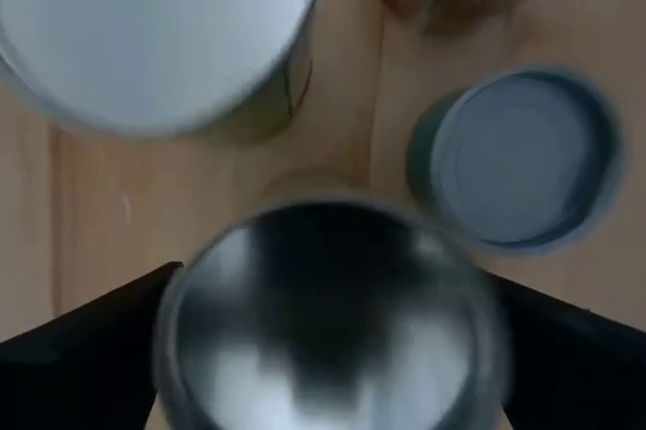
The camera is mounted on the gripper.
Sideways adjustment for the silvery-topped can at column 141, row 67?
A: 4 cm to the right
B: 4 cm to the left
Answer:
B
